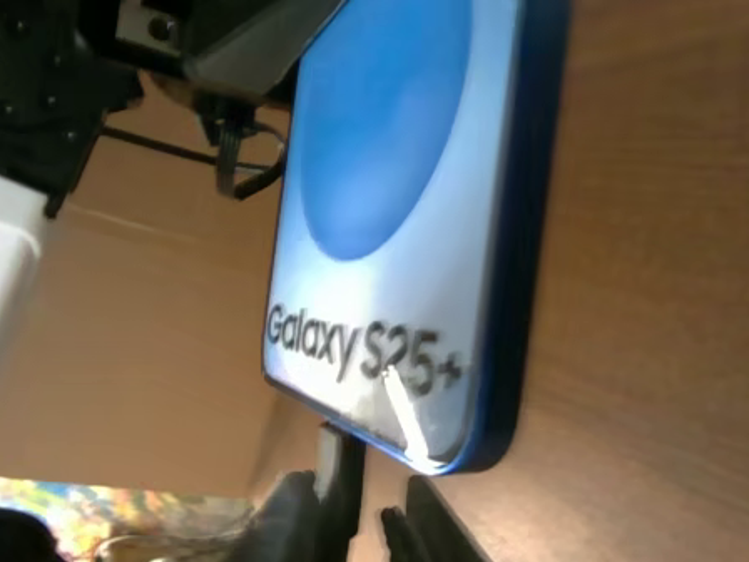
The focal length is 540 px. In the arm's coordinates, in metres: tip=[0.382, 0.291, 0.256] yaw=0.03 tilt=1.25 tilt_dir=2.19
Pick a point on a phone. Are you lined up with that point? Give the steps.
Phone: pixel (410, 231)
Spot straight below the gripper: (361, 498)
Error right in the picture ≈ 0.034 m
Error up in the picture ≈ 0.032 m
Picture right, in the arm's axes = (cos(yaw), sin(yaw)) = (cos(0.03), sin(0.03)) = (1.000, 0.030)
Picture up, in the arm's axes = (-sin(yaw), cos(yaw)) = (-0.030, 1.000)
Move = error right × picture right + error up × picture up = 0.034 × (1.000, 0.030) + 0.032 × (-0.030, 1.000) = (0.033, 0.033) m
Target = tip + move = (0.382, 0.291) + (0.033, 0.033) = (0.415, 0.324) m
Distance to move = √(0.033² + 0.033²) = 0.047 m
Lined up (within 0.02 m)? 0.047 ≥ 0.02, so no
